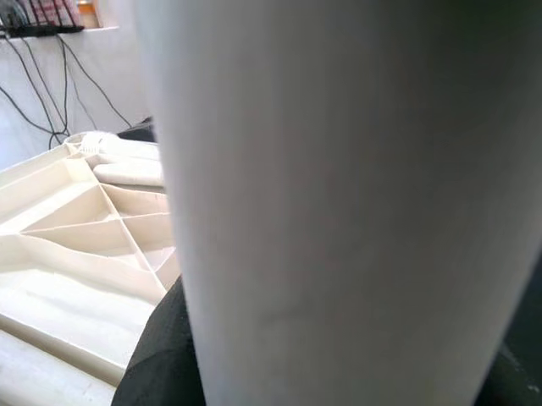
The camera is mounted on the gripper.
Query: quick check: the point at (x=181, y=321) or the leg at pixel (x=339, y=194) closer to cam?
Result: the leg at pixel (x=339, y=194)
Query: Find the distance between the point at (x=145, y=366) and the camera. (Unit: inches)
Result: roughly 2.4 in
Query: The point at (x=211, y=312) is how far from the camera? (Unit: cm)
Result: roughly 6.1 cm
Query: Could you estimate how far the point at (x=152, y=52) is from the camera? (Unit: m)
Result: roughly 0.050 m
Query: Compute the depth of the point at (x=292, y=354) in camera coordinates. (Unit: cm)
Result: roughly 5.8 cm
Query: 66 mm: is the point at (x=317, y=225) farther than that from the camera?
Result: no
